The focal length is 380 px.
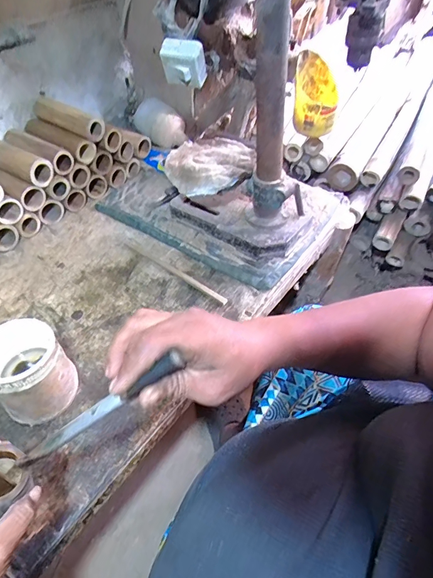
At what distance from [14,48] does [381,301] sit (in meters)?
0.894

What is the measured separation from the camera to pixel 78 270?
0.741m

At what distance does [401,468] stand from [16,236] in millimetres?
796

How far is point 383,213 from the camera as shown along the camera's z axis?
95.8 cm

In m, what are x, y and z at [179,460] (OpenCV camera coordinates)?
(-0.101, 0.472, 1.026)

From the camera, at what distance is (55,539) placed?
44.7 cm

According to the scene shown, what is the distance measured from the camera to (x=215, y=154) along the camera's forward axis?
71.9 centimetres

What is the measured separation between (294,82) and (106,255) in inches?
20.91

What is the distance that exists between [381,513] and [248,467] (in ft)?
0.443

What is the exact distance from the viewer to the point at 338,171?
95.3 centimetres

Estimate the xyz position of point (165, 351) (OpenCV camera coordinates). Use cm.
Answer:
(-3.6, 4.4, 26.5)

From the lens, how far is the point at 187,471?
102.6 centimetres

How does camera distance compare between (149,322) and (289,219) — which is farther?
(289,219)

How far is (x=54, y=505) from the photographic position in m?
0.469

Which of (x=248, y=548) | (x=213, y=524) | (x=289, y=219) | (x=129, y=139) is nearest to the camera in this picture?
(x=248, y=548)

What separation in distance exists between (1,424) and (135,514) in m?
0.542

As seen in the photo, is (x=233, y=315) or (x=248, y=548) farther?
(x=233, y=315)

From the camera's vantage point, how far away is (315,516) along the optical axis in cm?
28.4

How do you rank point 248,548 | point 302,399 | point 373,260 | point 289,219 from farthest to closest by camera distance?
point 373,260 > point 289,219 > point 302,399 > point 248,548

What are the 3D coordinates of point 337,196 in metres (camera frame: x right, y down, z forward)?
(0.273, -0.210, 0.850)

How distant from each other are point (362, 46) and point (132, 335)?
44.5 cm

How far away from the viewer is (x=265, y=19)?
499mm
